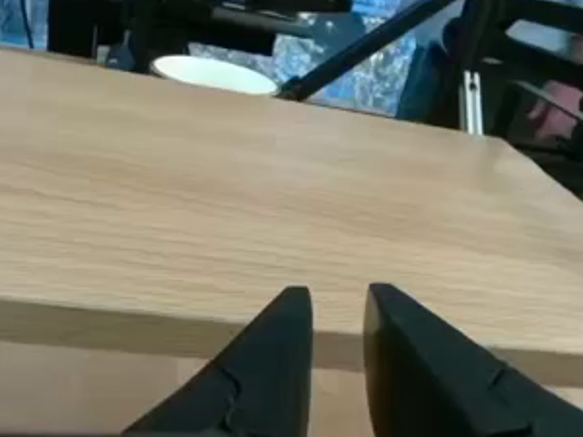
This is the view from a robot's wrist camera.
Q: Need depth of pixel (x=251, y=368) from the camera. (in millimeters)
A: Looks like 72 mm.
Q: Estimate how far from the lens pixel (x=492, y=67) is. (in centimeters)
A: Its depth is about 80.3 cm.
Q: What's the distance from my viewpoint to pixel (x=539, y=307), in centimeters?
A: Looks like 18.4 cm.
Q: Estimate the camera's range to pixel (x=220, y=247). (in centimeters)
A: I'd estimate 17.4 cm.
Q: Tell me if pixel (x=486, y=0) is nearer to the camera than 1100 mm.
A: yes
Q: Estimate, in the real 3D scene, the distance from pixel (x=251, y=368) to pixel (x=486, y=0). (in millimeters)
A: ~730 mm
